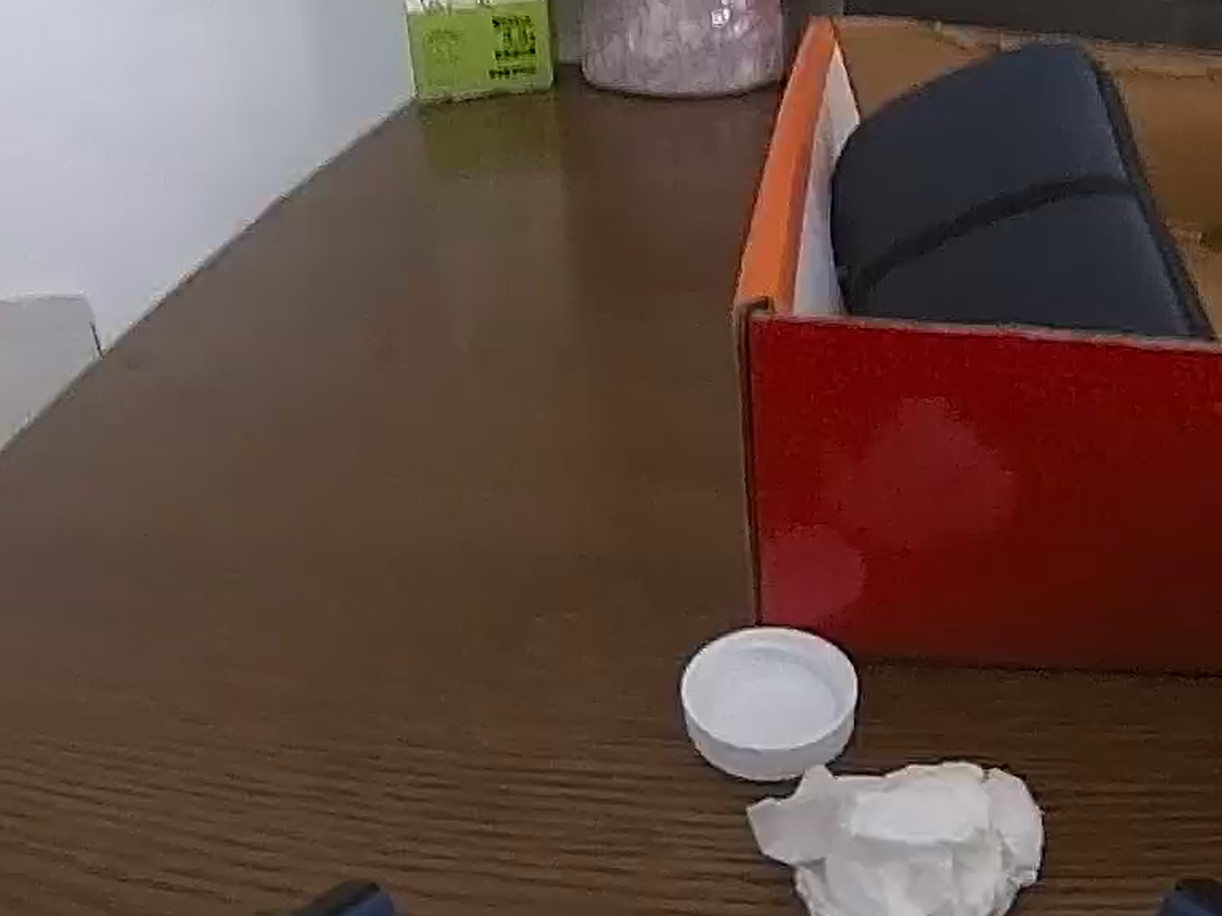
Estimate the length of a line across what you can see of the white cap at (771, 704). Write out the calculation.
Actual size: about 3.0 cm
Endpoints: (682, 704), (856, 704)
Apparent size = 856 - 682 = 174 px
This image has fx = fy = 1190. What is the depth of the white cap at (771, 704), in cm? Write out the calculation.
Distance = focal length * actual size / apparent size = 1190 * 3.0 / 174 = 20.5 cm
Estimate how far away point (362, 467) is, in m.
0.286
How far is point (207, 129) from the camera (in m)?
0.687
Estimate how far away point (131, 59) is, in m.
0.656
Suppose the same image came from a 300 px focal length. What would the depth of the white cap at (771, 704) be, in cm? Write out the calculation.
Distance = focal length * actual size / apparent size = 300 * 3.0 / 174 = 5.2 cm
